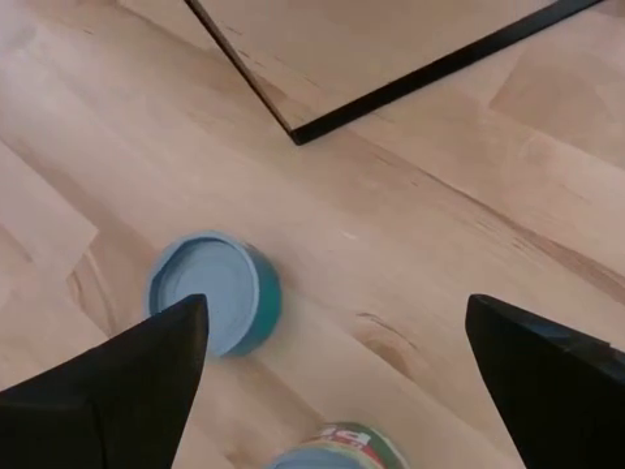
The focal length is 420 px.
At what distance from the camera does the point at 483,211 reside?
21.3 centimetres

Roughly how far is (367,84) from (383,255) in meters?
0.102

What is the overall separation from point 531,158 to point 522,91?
0.122ft

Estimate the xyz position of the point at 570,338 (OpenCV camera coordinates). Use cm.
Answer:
(4.8, 1.9, 7.9)

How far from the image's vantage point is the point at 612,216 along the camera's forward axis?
0.196 metres

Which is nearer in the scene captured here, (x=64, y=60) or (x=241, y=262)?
(x=241, y=262)

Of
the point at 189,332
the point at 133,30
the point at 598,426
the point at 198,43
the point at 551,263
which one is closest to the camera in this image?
the point at 598,426

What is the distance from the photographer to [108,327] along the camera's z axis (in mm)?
258

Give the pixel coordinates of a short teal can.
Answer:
(214, 292)

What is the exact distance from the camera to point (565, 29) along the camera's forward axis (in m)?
0.222

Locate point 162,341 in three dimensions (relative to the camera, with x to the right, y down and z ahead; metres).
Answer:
(-0.028, 0.020, 0.078)

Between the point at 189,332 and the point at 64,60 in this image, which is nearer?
the point at 189,332

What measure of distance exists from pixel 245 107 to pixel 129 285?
0.437ft

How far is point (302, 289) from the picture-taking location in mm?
229

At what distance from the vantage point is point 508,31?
0.230 meters

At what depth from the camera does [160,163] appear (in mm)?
275

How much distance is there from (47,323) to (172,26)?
22.1 centimetres

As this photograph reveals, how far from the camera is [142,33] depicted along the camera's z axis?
1.006 ft
